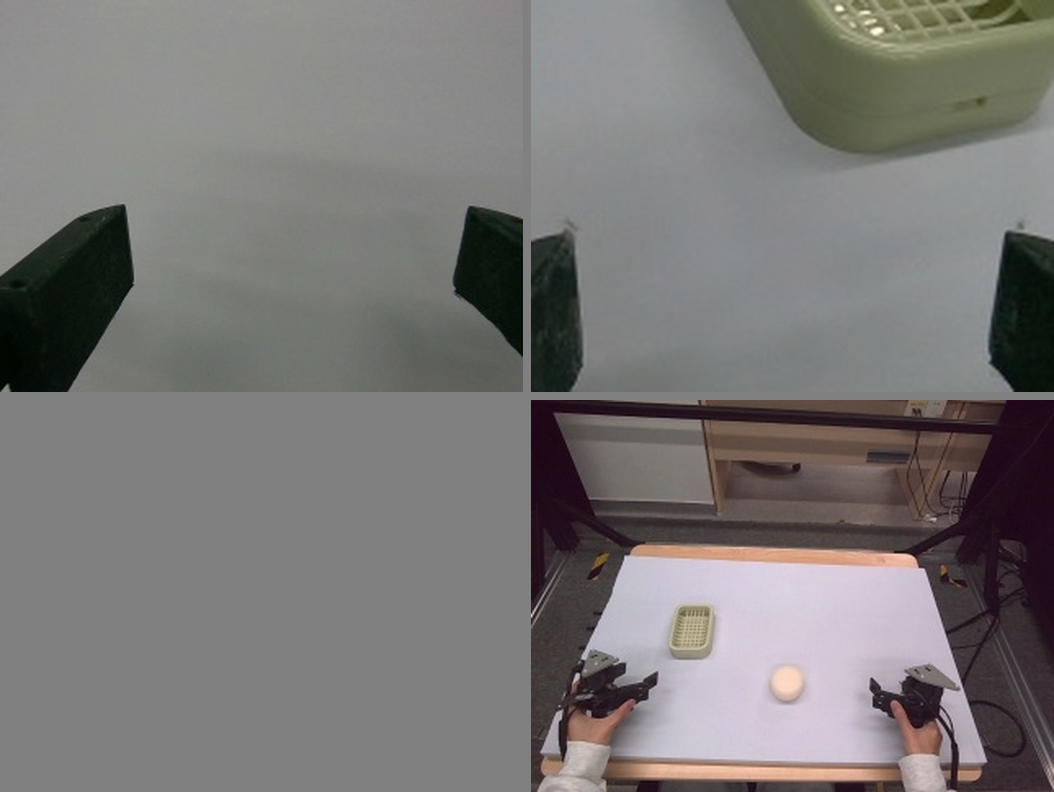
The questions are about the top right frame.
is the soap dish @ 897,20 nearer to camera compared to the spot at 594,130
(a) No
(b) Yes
a
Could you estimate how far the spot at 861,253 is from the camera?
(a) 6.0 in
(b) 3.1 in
a
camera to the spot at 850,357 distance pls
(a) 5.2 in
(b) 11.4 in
a
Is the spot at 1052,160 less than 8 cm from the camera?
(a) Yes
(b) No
b
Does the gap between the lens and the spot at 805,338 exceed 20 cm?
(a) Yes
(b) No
b
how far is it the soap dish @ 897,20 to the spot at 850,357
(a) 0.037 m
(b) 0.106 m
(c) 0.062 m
b
